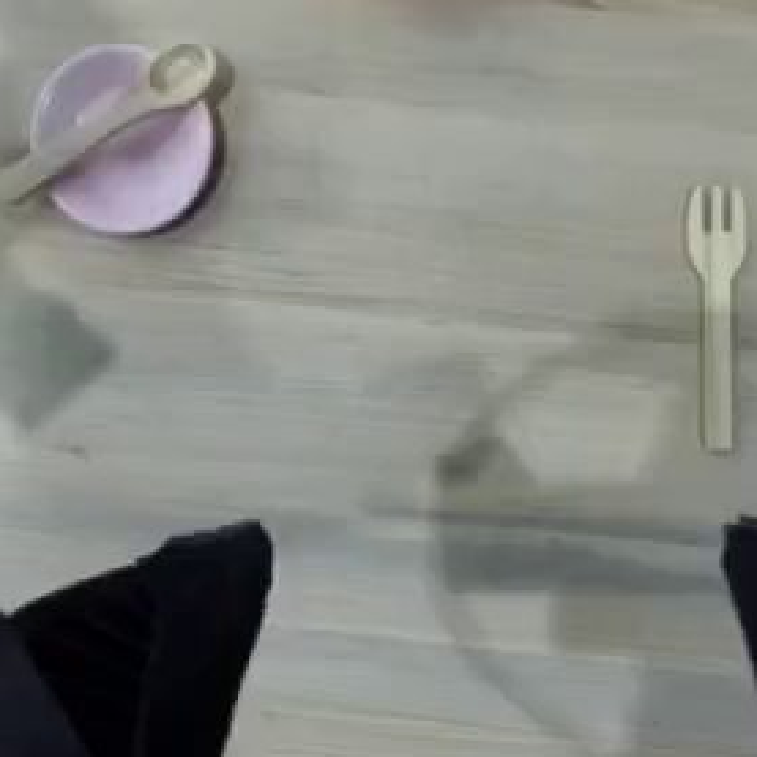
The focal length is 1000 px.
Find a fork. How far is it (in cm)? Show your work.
Position in the image: (717, 307)
Edges: (716, 187), (716, 452)
Span in pixels = 452 − 187 = 265 px
Real span ≈ 11.4 cm
Depth = focal length × real span ÷ span in pixels = 1000 × 11.4 ÷ 265 = 43.0 cm
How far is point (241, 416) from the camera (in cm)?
44.7
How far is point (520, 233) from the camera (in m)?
0.435
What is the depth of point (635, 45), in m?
0.425
